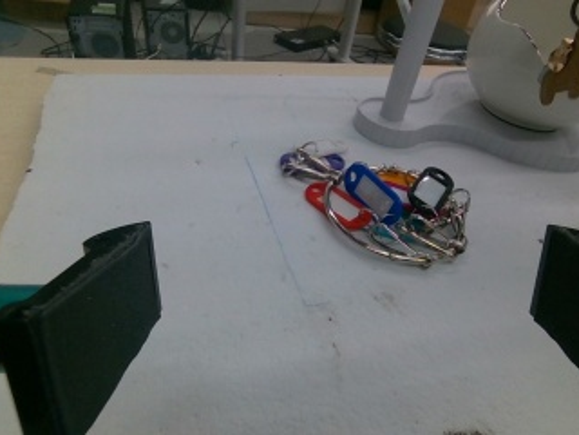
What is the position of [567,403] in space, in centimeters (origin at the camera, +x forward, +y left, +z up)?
(16.9, -12.4, -8.3)

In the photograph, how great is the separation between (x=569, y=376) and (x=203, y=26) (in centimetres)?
228.3

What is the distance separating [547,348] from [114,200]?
24.3 centimetres

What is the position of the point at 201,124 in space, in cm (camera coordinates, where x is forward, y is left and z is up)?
(29.9, 6.6, 7.0)

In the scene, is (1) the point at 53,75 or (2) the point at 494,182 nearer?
(2) the point at 494,182

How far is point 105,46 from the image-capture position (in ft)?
4.303

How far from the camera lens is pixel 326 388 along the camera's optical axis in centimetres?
16.2

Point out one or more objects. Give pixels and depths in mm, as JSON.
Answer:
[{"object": "bowl", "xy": [509, 80], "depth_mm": 307}, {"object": "worktop", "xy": [194, 272], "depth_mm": 197}]

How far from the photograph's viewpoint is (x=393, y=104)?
1.016 feet

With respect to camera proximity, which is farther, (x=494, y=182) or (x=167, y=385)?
(x=494, y=182)

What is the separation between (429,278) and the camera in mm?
213

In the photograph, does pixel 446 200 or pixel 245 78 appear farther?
pixel 245 78

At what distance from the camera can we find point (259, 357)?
16.9 centimetres

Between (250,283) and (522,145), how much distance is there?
259 millimetres

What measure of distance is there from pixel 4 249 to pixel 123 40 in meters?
1.336

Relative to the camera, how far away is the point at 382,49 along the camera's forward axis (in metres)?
2.395

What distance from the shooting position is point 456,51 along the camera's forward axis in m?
1.161

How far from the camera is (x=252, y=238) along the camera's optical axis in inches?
8.62
